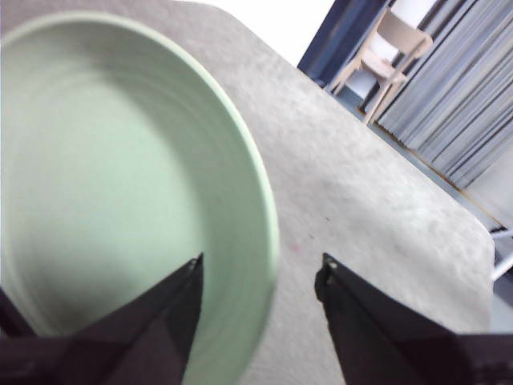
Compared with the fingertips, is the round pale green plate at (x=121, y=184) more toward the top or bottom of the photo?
top
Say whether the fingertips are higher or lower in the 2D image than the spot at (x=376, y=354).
higher
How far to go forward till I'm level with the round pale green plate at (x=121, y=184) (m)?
~0.068 m
